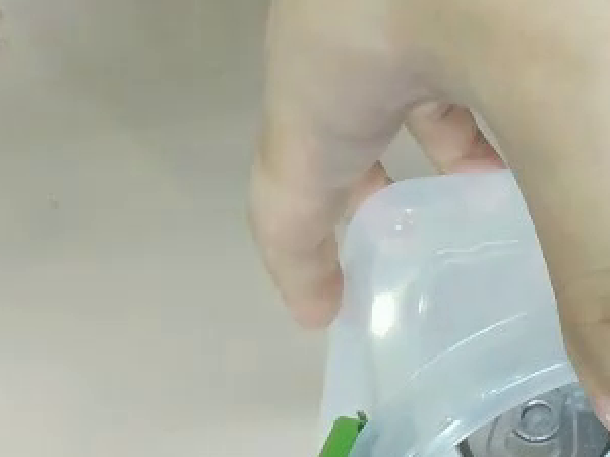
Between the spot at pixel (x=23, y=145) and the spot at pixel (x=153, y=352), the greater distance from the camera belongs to the spot at pixel (x=153, y=352).
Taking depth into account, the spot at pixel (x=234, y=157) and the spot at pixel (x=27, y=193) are 0.10 metres apart.
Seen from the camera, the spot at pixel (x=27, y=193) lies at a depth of 0.32 metres.
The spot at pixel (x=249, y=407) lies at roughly 0.40 metres from the camera.
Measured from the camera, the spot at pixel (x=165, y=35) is 0.30 metres away.
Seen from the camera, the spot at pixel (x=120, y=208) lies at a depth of 0.33 metres.
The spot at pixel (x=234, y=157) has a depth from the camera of 0.33 metres.
